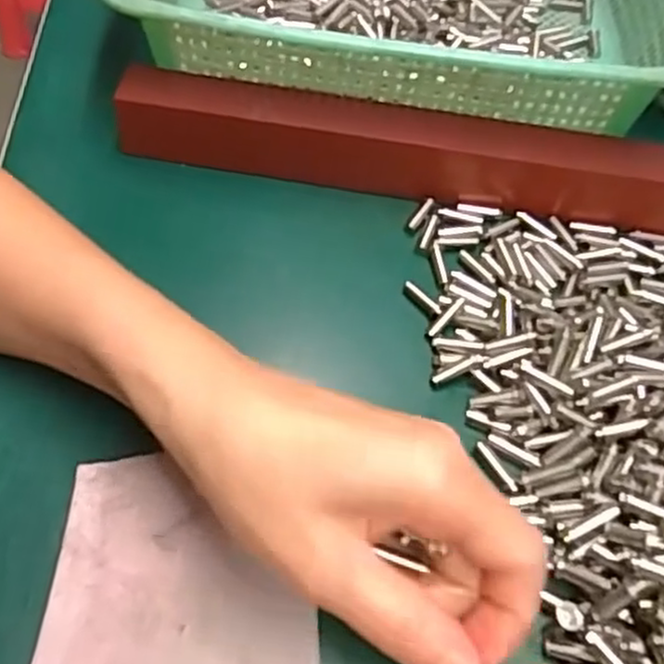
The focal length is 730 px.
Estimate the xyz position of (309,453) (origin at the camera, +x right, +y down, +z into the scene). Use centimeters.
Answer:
(-0.7, 3.2, 21.5)

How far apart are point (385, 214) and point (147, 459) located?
0.16m

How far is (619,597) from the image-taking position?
0.24 m

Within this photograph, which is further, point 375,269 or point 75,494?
point 375,269

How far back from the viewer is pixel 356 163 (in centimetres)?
34.2

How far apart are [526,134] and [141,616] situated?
0.25m

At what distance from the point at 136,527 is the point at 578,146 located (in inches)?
9.67

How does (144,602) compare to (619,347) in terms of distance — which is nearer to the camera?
(144,602)

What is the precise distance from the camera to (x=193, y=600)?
255mm

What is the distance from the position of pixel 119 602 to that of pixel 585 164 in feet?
0.84

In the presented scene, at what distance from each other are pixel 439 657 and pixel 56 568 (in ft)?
0.42

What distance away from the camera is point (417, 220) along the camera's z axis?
13.58 inches

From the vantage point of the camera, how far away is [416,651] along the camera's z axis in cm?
21.1

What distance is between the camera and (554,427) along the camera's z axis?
0.29 m

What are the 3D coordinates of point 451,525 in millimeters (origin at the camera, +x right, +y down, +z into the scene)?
(32, 51, 213)

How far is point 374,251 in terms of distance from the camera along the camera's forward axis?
1.125 feet

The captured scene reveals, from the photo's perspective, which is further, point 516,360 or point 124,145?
point 124,145

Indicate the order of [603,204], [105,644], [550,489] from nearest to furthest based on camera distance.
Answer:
1. [105,644]
2. [550,489]
3. [603,204]

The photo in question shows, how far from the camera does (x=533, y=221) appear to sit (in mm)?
347

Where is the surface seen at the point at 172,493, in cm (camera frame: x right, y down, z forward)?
(-5.7, 5.4, 27.0)

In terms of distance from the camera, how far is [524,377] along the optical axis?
0.969ft

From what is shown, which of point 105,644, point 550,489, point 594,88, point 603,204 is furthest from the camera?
point 603,204

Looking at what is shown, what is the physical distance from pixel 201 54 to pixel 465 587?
0.25m
